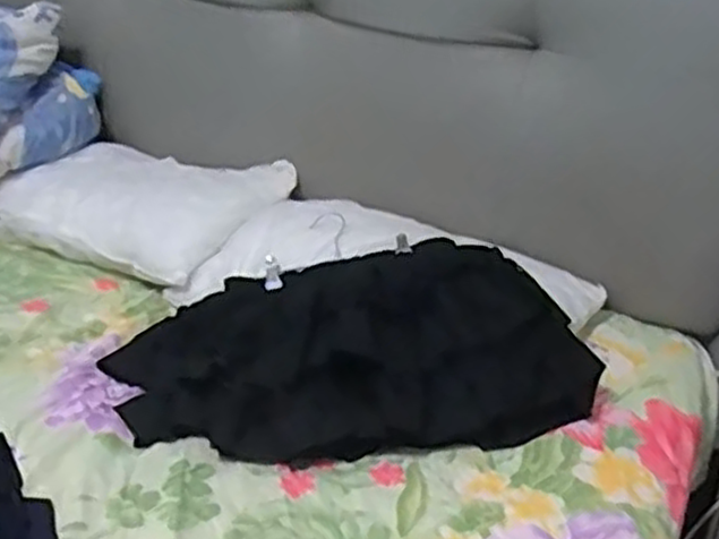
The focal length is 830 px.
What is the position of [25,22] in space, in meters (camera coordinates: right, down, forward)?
(-0.509, -0.377, 1.291)

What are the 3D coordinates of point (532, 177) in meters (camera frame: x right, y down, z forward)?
(0.245, -0.131, 1.169)

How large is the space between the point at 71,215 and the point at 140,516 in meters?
0.551

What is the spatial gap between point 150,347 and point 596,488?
54.9cm

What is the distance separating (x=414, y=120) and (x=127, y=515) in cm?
72.3

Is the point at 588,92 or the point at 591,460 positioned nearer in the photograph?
the point at 591,460

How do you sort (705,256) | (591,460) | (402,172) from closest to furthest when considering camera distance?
(591,460) < (705,256) < (402,172)

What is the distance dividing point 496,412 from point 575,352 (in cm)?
11.6

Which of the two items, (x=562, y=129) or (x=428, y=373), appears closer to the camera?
(x=428, y=373)

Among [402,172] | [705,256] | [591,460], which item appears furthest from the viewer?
[402,172]

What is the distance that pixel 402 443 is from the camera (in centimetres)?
91.6

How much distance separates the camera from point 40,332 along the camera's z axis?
1.102m

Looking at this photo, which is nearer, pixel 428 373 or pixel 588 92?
pixel 428 373

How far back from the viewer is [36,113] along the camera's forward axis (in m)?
1.316

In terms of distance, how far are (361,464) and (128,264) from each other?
1.549 feet

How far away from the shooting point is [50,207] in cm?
126.2

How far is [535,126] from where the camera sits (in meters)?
1.147

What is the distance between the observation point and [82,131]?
1381mm

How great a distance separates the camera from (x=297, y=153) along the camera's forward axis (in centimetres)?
136.2

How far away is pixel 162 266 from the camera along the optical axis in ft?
3.777

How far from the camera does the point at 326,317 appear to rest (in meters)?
0.958

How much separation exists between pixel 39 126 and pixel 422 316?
0.728 m

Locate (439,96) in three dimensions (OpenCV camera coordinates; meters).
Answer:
(0.120, -0.257, 1.233)
